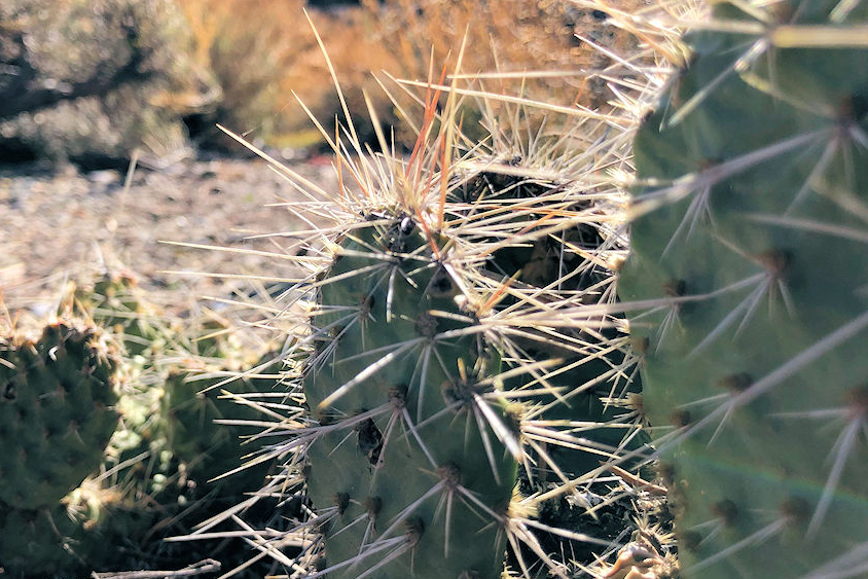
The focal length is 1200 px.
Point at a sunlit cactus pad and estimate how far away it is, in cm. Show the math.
Pixel: (43, 413)
Edges: (23, 506), (61, 323)
Size in the image = sqrt((61 - 23)^2 + (506 - 323)^2) = 187 px
Actual size: about 5.3 cm
Distance from the camera = focal length * actual size / size in the image = 1200 * 5.3 / 187 = 34.0 cm
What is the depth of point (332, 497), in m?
0.277
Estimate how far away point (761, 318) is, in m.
0.215
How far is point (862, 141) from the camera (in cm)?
19.6
